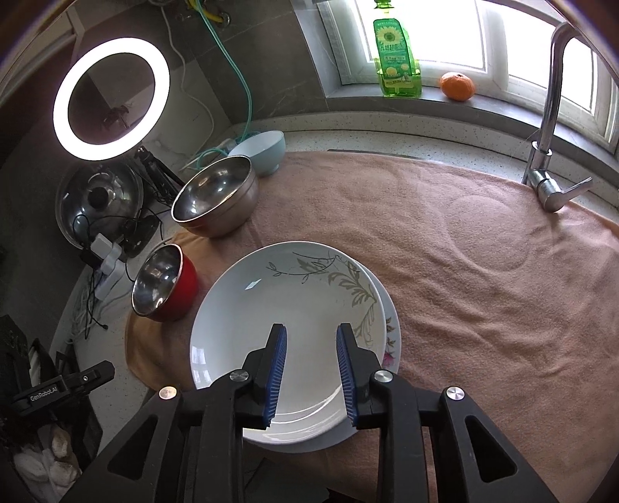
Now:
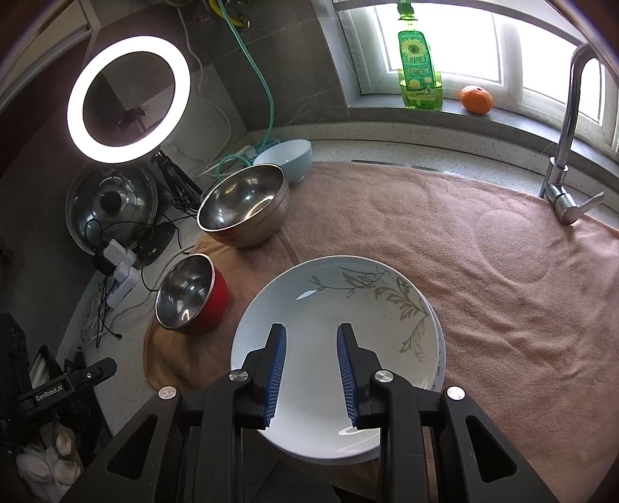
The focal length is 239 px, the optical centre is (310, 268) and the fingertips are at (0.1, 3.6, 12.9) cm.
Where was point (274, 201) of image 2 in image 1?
[240, 191]
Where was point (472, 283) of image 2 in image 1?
[438, 270]
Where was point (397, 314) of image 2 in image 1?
[349, 300]
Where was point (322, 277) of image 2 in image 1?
[278, 263]
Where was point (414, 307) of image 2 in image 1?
[364, 293]
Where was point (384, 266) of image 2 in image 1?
[336, 250]
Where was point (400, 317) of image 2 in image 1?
[352, 303]
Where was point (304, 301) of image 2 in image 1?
[261, 287]
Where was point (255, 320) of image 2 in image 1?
[215, 306]
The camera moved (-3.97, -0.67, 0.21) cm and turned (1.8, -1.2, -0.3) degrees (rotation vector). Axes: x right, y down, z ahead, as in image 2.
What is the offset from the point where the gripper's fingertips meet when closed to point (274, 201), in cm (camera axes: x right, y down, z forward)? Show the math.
In image 1: (240, 191)
Lens distortion: too large to triangulate
Estimated depth ≈ 28.8 cm
Right of the camera ≈ -4.5 cm
Down from the camera ≈ -8.3 cm
Offset = (right, down, depth) - fingertips = (-4.5, -8.3, 28.8) - (0.1, 3.6, 12.9) = (-4.6, -11.9, 15.9) cm
Between the fingers? no
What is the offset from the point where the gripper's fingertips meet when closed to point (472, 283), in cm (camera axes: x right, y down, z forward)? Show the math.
In image 1: (438, 270)
Lens distortion: too large to triangulate
Estimated depth ≈ 21.6 cm
Right of the camera ≈ 17.6 cm
Down from the camera ≈ 1.7 cm
Offset = (right, down, depth) - fingertips = (17.6, 1.7, 21.6) - (0.1, 3.6, 12.9) = (17.5, -1.9, 8.7) cm
Between the fingers? no
